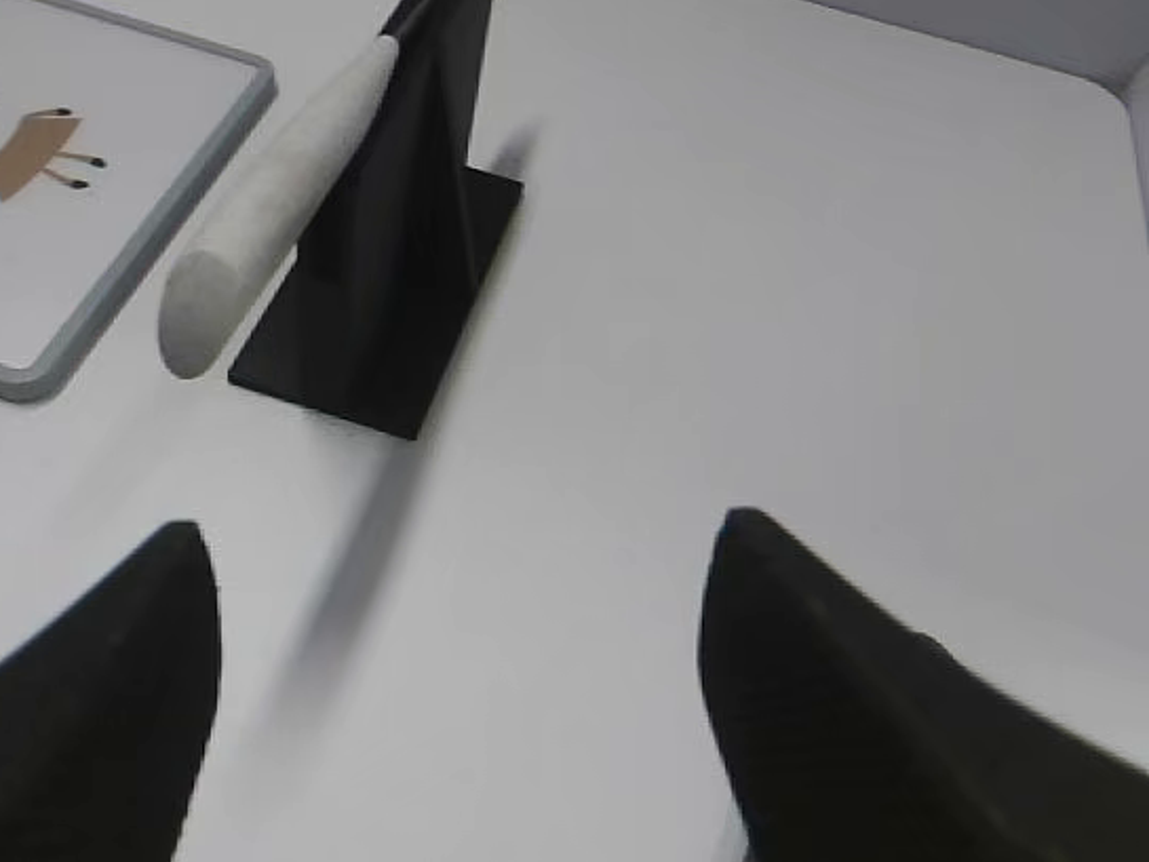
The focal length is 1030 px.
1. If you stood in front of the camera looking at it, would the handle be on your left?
no
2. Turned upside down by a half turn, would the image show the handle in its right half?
yes
